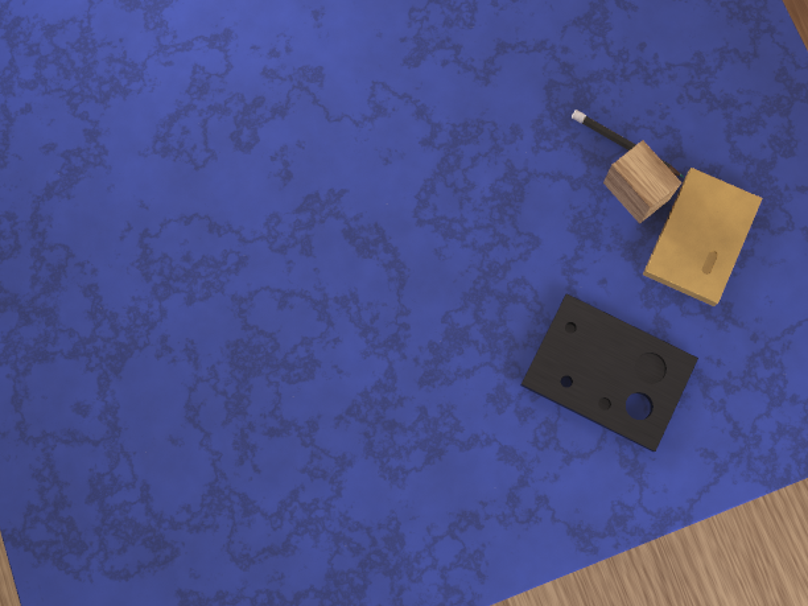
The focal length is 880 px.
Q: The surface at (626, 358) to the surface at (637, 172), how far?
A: 17.8 centimeters
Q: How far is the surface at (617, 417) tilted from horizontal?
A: 0 deg
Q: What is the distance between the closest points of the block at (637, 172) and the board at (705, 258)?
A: 0.6 centimeters
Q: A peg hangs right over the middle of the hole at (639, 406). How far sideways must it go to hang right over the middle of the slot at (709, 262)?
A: 15.8 centimeters
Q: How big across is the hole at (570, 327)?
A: 1.1 centimeters
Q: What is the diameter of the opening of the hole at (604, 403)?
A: 1.2 centimeters
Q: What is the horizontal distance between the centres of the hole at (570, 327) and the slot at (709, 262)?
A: 15.1 centimeters
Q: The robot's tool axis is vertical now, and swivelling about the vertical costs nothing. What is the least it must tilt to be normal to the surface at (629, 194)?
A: 89 deg
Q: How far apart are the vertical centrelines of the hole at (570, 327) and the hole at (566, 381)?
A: 5.2 centimeters
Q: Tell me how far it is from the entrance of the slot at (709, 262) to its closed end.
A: 0.3 centimeters
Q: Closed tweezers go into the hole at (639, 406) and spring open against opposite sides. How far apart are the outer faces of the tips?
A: 2.6 centimeters
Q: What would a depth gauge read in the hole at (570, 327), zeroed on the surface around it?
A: 1.0 centimeters
